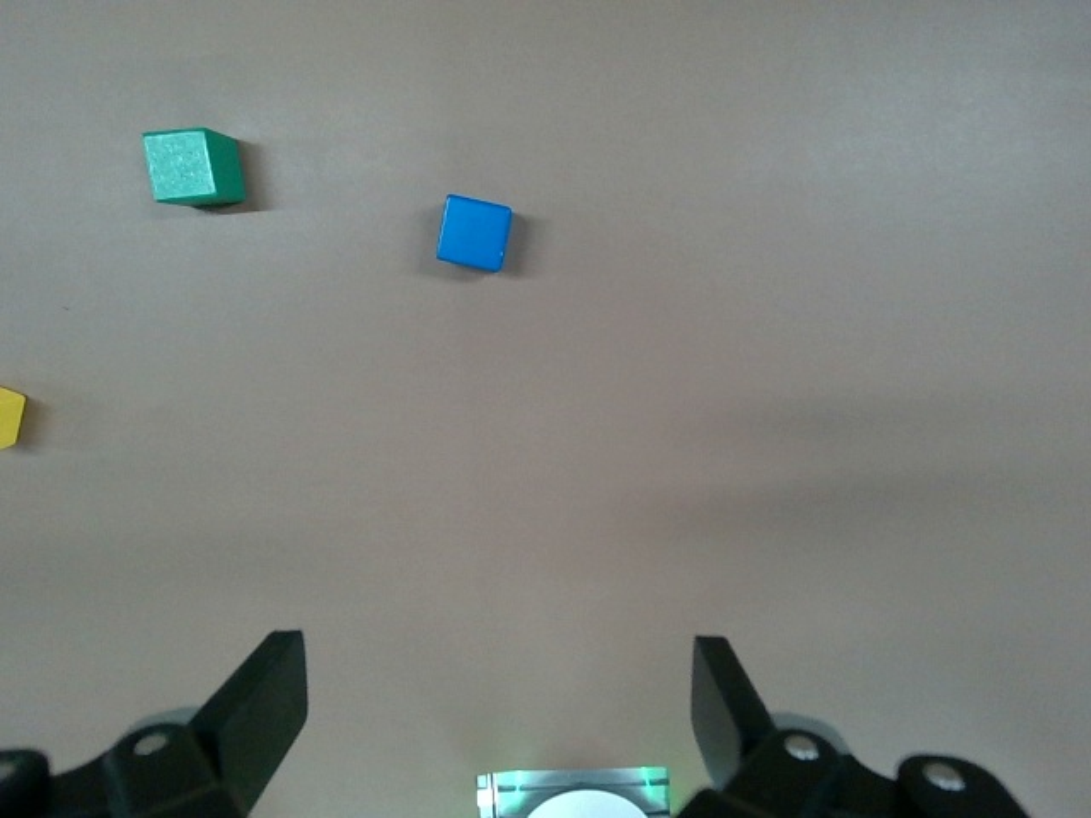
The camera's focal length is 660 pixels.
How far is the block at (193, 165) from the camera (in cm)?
46.3
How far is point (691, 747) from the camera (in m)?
0.66
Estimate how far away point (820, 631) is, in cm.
63.1
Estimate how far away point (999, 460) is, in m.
0.59
